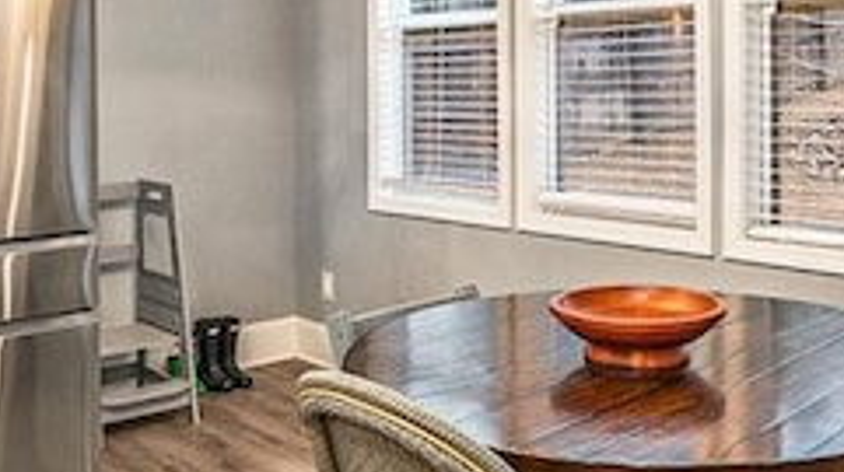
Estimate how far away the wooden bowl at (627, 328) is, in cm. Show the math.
Endpoints: (549, 311), (726, 311)
Actual size: about 33.8 cm
Apparent size = 726 - 549 = 177 px
Focal length: about 1150 px
Depth = focal length * actual size / apparent size = 1150 * 33.8 / 177 = 219.6 cm
